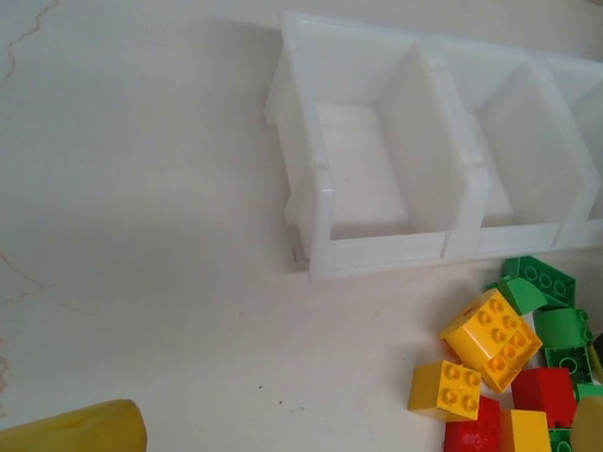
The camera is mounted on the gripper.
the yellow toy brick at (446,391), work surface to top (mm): 42
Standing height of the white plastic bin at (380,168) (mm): 78
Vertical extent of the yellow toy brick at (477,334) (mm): 42
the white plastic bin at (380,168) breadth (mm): 131
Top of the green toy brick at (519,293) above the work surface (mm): 31
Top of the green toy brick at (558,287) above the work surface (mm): 25
